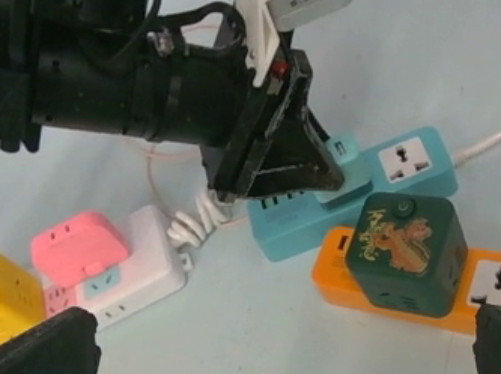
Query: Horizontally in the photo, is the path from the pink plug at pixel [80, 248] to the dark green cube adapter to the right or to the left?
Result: Right.
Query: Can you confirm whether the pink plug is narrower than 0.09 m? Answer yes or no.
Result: Yes.
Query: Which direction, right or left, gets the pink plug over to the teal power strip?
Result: Right.
